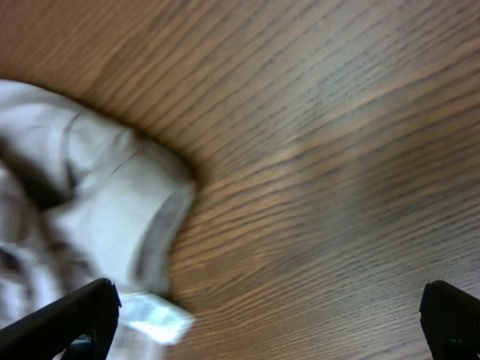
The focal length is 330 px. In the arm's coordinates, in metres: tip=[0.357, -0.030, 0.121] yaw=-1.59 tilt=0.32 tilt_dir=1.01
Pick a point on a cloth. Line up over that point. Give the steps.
Cloth: at (73, 193)
Spot straight below the gripper: (324, 182)
Gap right in the image ≈ -0.187 m
Gap up in the image ≈ -0.019 m
Image right, in the arm's axes = (cos(yaw), sin(yaw)) = (cos(-1.59), sin(-1.59)) = (-0.019, -1.000)
Image up, in the arm's axes = (-sin(yaw), cos(yaw)) = (1.000, -0.019)
Move = gap right × image right + gap up × image up = -0.187 × (-0.019, -1.000) + (-0.019) × (1.000, -0.019) = (-0.015, 0.187) m
New position = tip + move = (0.357, -0.030) + (-0.015, 0.187) = (0.342, 0.157) m
Length of the move = √((-0.015)² + 0.187²) = 0.188 m
Lined up to begin with (within 0.02 m)? 0.188 ≥ 0.02, so no
